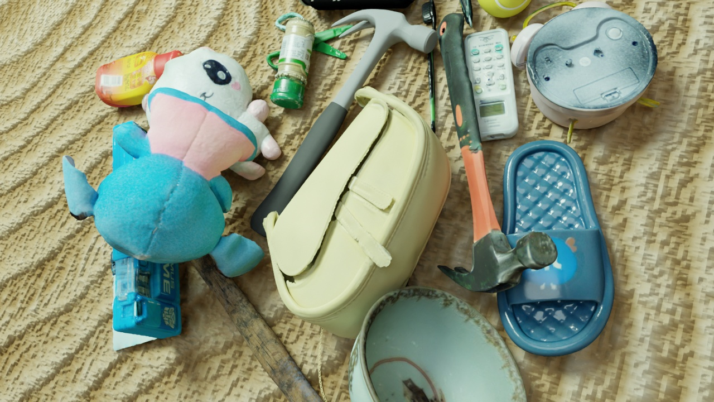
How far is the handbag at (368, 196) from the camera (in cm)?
51.2
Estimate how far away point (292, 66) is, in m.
0.624
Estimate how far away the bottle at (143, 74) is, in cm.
72.3
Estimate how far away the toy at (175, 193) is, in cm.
54.1
